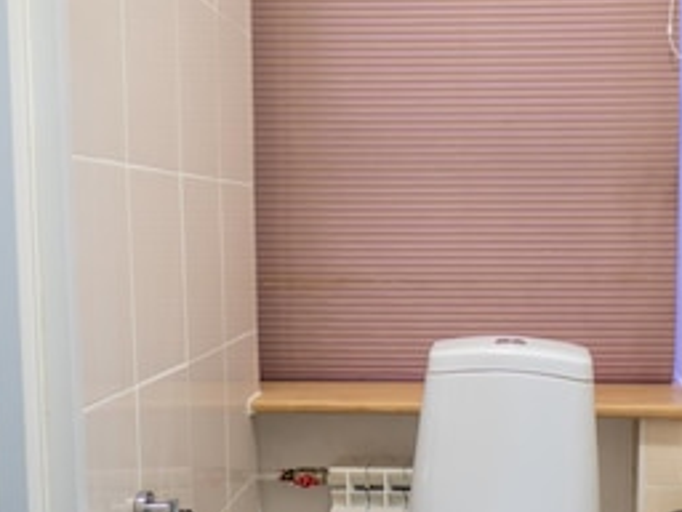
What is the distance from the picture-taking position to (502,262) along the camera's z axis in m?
1.84

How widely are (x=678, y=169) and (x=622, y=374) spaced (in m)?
0.51

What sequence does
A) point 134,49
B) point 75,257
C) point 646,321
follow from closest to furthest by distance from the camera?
point 75,257 < point 134,49 < point 646,321

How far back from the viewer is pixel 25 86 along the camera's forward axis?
3.40 ft

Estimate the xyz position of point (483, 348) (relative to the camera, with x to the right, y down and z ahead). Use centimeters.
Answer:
(28, 18, 147)

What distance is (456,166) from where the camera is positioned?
6.07 feet

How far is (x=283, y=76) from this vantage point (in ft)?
6.31

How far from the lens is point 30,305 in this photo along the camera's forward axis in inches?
41.0

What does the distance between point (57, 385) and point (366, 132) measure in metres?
1.03

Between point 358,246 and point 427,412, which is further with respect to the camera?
point 358,246

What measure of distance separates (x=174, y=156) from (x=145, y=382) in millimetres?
395

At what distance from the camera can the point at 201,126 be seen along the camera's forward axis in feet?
5.14

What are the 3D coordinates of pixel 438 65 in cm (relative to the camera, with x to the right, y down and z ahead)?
(24, -44, 185)

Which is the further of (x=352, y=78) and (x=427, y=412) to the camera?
(x=352, y=78)

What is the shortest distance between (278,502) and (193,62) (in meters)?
1.01

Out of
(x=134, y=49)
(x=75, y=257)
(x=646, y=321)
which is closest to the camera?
(x=75, y=257)

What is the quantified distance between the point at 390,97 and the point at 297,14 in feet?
0.93

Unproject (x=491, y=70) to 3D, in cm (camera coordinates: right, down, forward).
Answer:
(36, -43, 183)

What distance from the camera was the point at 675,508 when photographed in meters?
1.55

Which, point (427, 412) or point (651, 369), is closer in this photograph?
point (427, 412)

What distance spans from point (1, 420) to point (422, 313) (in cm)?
104

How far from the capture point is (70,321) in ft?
3.48

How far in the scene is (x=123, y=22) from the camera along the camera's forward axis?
4.08 ft
